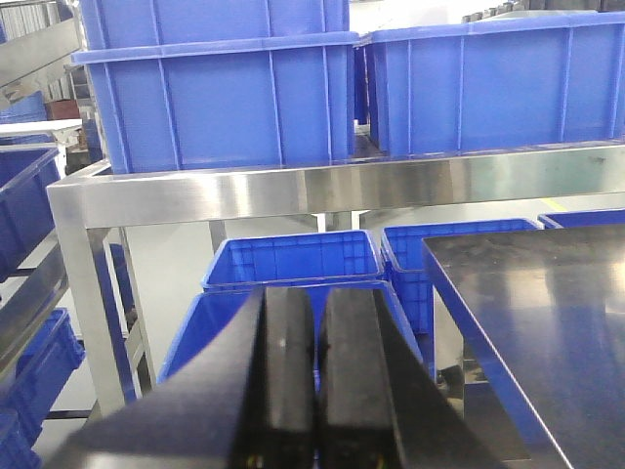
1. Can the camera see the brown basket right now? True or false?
False
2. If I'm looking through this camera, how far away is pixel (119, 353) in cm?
67.0
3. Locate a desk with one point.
(527, 313)
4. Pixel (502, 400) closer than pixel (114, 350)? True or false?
True
